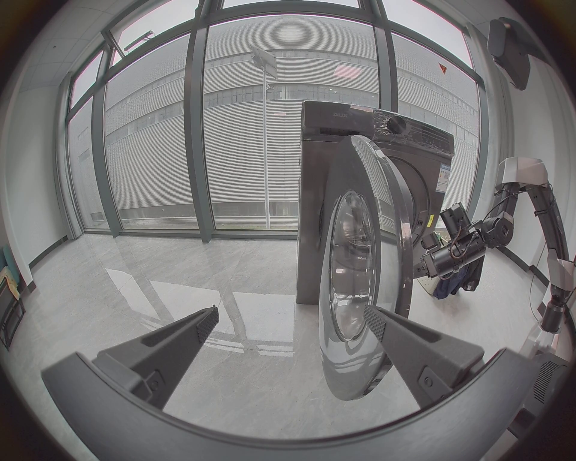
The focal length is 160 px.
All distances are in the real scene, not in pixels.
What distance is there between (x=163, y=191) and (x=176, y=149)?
0.438 metres

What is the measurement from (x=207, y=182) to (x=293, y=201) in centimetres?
75.8

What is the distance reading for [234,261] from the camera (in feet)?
3.503

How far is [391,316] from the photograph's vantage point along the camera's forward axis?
0.071m

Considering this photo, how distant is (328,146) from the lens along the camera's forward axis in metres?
0.422

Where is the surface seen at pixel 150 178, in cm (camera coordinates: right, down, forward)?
(-134.1, -50.7, 117.6)

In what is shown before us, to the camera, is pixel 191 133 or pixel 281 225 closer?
pixel 191 133

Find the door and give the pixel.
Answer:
[360, 269]

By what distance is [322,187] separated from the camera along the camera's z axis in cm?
47.8

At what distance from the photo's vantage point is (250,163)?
115.6 centimetres

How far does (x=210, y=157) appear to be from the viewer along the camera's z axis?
1134 mm

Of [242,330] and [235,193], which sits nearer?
[242,330]

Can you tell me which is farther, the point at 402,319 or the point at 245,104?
the point at 245,104

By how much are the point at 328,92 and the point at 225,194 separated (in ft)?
3.780

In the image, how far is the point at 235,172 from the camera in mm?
1188

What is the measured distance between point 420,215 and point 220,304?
100.3 cm

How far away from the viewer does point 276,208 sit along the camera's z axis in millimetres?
1312

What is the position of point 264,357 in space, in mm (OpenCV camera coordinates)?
(-90, 493, 496)
